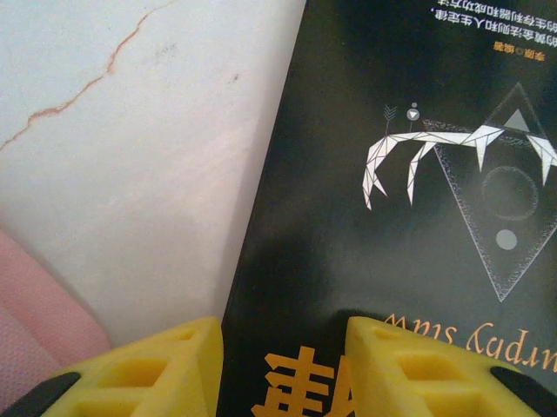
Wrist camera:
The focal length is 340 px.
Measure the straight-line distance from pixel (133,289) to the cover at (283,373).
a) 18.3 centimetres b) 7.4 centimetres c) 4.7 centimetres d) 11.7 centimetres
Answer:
c
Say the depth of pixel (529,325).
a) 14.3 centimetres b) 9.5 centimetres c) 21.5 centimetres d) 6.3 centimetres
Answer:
b
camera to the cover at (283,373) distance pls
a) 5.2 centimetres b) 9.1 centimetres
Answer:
b
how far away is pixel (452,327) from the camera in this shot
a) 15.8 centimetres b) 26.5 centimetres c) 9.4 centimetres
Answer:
c
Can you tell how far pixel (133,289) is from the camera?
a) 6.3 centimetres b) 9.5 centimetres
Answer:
b
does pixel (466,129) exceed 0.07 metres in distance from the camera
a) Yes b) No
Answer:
a
